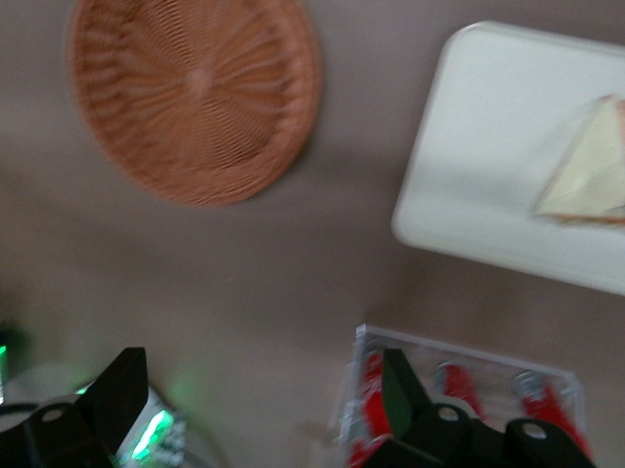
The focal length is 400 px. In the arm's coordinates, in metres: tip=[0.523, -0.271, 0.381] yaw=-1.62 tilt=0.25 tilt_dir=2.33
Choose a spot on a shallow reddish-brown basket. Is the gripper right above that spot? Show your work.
Shallow reddish-brown basket: at (195, 66)
Where the gripper would land: (335, 169)
Gap right in the picture ~ -0.172 m
Gap up in the picture ~ 0.125 m
Picture right, in the arm's axes = (cos(yaw), sin(yaw)) = (cos(-1.62), sin(-1.62)) = (-0.049, -0.999)
Picture up, in the arm's axes = (-sin(yaw), cos(yaw)) = (0.999, -0.049)
Move = gap right * picture right + gap up * picture up = -0.172 * (-0.049, -0.999) + 0.125 * (0.999, -0.049) = (0.133, 0.166) m
New position = tip + move = (0.523, -0.271) + (0.133, 0.166) = (0.656, -0.105) m
Distance to move = sqrt(0.133**2 + 0.166**2) = 0.213 m
Lined up (within 0.02 m)? 0.213 >= 0.02, so no
